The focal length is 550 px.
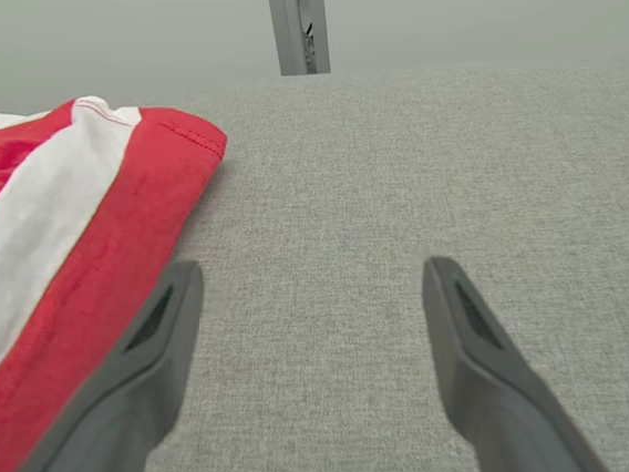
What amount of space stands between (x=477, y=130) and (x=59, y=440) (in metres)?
0.279

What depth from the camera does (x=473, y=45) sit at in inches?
24.89

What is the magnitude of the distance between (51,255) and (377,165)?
164mm

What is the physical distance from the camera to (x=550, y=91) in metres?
0.338

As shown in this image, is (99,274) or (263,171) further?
(263,171)

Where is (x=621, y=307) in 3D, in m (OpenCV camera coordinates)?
(0.110, 0.025, 0.199)

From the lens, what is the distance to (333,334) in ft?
0.665

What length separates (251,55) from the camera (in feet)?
2.158

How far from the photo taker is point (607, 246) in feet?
0.732

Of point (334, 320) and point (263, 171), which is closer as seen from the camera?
point (334, 320)

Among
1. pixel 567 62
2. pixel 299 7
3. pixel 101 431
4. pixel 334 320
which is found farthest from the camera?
pixel 299 7

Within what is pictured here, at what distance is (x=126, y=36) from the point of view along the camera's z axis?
0.642 m

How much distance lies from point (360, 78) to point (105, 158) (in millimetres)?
232

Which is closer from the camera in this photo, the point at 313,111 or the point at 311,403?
the point at 311,403

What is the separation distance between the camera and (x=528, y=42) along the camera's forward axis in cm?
62.0

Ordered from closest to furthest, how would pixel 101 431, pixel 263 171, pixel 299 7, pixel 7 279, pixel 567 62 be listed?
pixel 101 431 → pixel 7 279 → pixel 263 171 → pixel 567 62 → pixel 299 7

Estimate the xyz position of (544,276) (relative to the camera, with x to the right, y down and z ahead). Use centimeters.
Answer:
(8.8, 1.5, 21.4)

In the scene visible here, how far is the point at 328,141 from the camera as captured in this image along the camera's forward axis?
0.308m

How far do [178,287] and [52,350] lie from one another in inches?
3.96

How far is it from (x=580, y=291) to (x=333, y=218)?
0.343ft

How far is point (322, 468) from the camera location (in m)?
0.168

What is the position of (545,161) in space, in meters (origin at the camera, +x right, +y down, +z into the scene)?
(0.115, -0.037, 0.271)

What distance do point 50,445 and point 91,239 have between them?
13.6 centimetres
